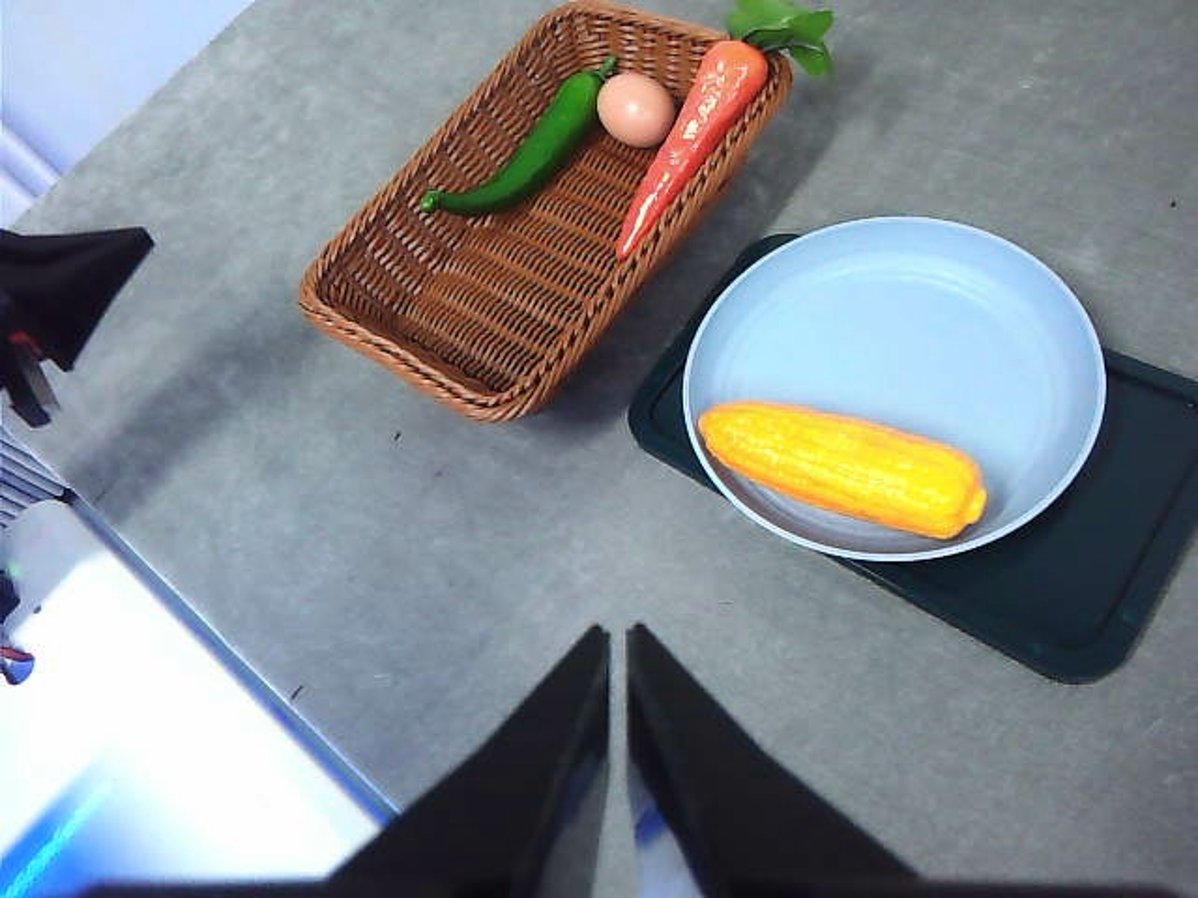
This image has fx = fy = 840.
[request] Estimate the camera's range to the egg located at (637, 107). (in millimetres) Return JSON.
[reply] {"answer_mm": 538}
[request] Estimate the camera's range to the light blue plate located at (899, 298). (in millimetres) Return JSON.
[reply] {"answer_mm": 466}
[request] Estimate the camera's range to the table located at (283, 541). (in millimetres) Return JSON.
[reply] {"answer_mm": 506}
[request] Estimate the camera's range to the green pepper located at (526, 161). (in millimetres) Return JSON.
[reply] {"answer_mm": 555}
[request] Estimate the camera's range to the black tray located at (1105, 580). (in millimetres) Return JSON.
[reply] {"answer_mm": 376}
